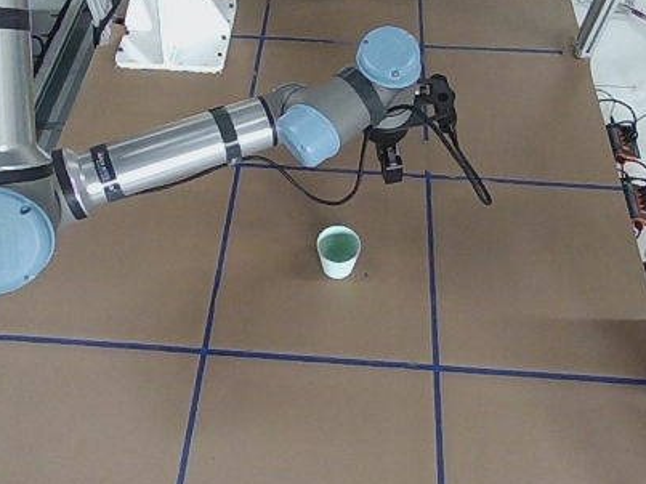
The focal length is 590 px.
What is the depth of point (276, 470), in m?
0.92
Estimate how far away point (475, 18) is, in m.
1.52
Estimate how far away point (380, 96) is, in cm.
71.7
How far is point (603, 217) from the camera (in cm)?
117.8
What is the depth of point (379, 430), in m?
0.95
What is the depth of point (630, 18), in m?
1.69
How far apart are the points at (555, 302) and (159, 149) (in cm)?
75.5
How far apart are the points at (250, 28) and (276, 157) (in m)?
0.43
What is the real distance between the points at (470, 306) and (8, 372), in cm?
80.9
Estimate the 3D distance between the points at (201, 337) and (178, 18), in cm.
74.7
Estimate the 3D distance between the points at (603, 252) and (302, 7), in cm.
93.8
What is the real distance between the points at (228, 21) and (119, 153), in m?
0.81
